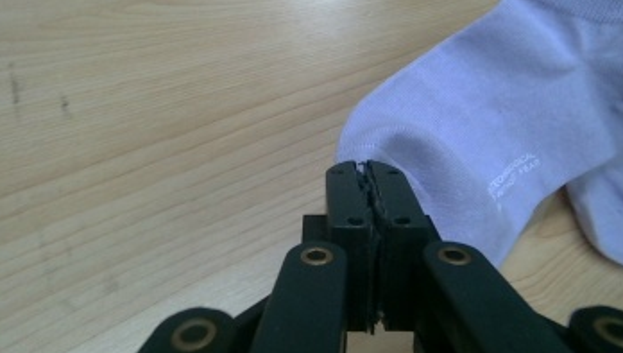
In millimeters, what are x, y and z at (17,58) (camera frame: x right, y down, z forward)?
(-159, -64, 211)

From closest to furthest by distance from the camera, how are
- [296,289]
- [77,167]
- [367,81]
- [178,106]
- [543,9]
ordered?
1. [296,289]
2. [543,9]
3. [77,167]
4. [178,106]
5. [367,81]

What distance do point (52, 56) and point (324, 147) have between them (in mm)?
158

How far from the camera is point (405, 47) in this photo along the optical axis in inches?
9.80

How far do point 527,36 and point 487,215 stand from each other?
0.244ft

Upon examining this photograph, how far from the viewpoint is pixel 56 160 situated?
0.18 meters

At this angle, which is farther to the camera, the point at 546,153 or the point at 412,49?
the point at 412,49

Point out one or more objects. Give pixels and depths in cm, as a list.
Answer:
- fabric (514,126): 15.9 cm

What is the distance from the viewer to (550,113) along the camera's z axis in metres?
0.16

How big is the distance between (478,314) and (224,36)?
0.727 feet

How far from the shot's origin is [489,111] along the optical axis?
0.16m

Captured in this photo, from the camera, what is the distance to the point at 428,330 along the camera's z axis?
7.3cm

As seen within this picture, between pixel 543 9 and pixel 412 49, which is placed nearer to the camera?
pixel 543 9

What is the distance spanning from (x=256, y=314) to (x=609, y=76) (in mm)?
172

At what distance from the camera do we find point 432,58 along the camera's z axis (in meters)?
0.16

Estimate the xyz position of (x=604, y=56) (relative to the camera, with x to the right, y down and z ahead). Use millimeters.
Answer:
(118, -48, 152)

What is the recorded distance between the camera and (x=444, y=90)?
15.3cm

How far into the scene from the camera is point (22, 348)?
0.15 metres
